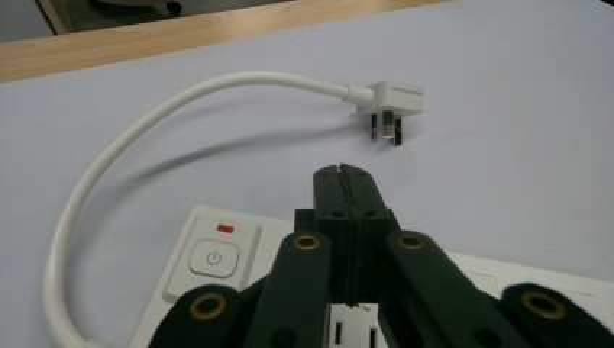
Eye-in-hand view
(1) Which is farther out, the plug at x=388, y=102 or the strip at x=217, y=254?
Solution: plug
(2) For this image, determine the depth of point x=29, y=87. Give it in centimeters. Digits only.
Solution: 21.2
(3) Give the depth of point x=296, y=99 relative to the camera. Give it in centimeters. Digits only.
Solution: 23.4
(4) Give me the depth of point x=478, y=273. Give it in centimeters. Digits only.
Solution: 13.5
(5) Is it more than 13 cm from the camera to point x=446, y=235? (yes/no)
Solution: Yes.
